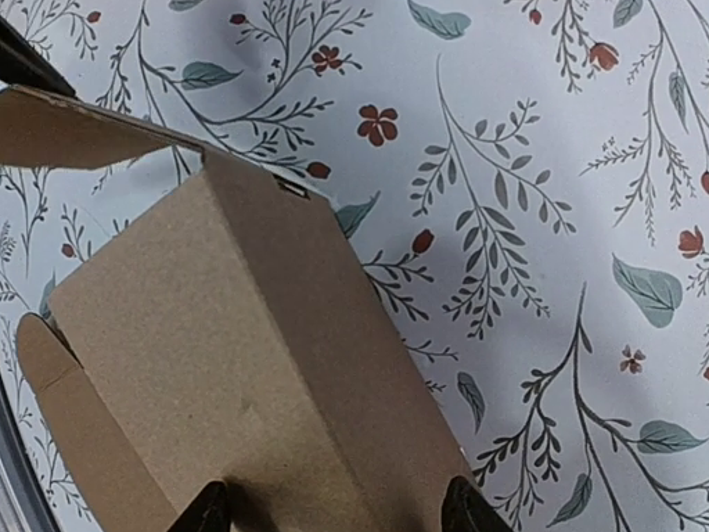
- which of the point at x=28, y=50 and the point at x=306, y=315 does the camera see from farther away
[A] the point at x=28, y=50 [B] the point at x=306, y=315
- [A]
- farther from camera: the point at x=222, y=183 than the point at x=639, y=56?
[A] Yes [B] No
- [B]
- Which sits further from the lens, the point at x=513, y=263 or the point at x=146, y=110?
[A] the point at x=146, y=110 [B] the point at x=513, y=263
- [A]
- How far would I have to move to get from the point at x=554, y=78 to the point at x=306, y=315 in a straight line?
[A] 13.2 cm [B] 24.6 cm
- [A]
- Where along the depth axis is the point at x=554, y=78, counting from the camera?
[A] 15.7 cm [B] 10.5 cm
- [A]
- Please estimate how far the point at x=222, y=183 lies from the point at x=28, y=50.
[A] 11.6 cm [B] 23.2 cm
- [A]
